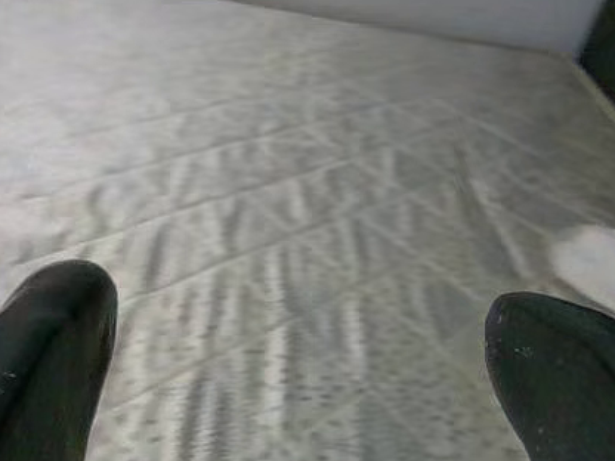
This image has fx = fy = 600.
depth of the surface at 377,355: 54.6 cm.
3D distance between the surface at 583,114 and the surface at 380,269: 62.3 cm.
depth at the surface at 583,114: 106.2 cm.
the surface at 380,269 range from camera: 64.3 cm.
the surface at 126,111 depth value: 80.5 cm.
